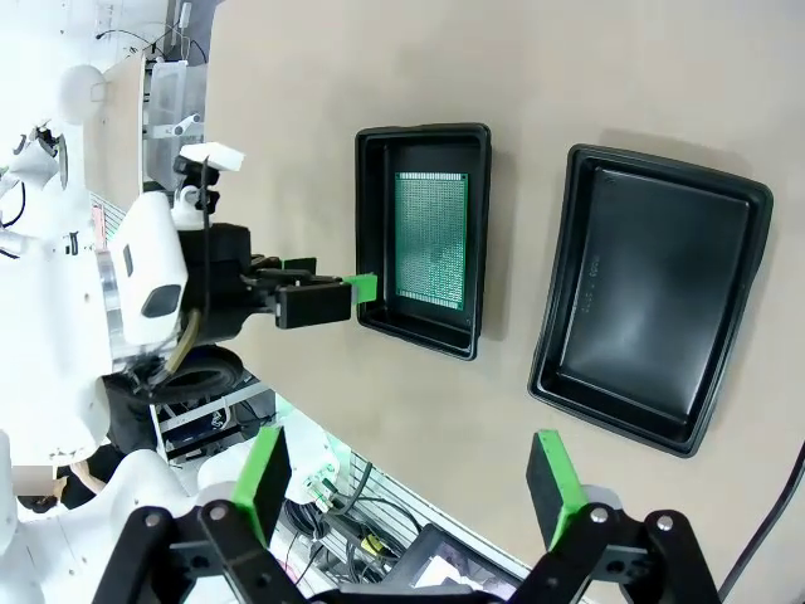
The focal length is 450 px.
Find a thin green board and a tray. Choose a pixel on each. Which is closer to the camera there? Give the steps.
Thin green board: at (429, 198), depth ≈ 39.3 cm
Tray: at (660, 246), depth ≈ 27.3 cm
Comparison: 27.3 < 39.3
Closer: tray
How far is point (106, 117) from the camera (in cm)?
148.7
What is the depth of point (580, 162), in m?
0.27
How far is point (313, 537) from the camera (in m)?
1.00
